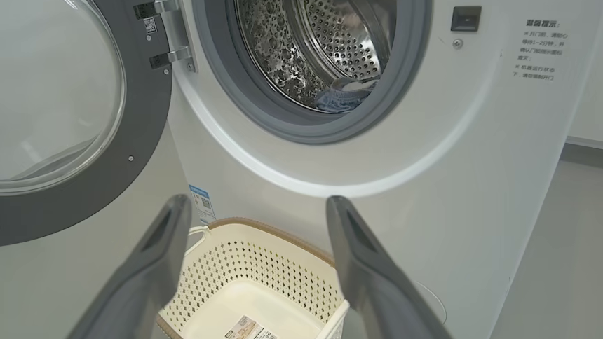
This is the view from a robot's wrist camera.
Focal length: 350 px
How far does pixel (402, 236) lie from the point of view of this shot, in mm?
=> 467
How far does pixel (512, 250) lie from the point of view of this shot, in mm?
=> 399
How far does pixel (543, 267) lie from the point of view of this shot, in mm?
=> 681
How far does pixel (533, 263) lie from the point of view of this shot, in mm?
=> 688
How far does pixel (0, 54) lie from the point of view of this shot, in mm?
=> 336
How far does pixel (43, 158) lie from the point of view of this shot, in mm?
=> 399
